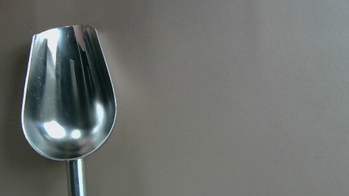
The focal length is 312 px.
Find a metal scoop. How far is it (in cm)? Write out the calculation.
Position in the image: (69, 99)
Edge pixels: (23, 131), (105, 141)
Apparent span = sqrt((105 - 23)**2 + (141 - 131)**2) = 83 px
True span ~ 8.2 cm
Distance from the camera = focal length * true span / apparent span = 312 * 8.2 / 83 = 30.8 cm
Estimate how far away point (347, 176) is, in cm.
34.2
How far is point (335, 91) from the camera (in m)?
0.342
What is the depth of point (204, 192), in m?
0.346
